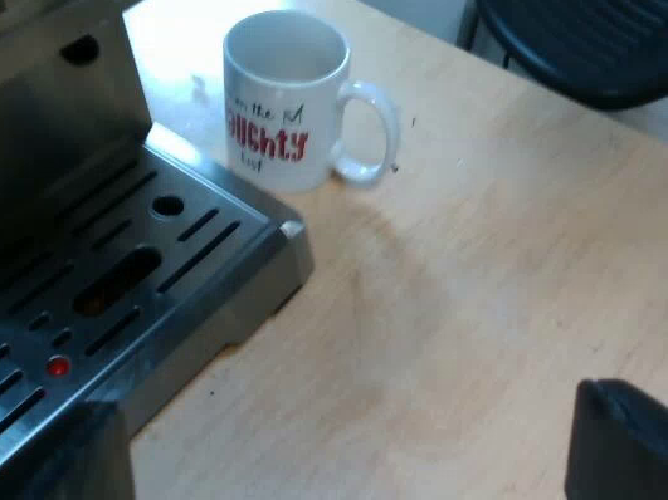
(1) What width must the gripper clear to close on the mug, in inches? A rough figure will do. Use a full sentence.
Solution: Measured across, the mug comes to 4 inches.
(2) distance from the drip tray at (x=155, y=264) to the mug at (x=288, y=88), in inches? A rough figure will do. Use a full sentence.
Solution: From the drip tray at (x=155, y=264) to the mug at (x=288, y=88) it is 5 inches.
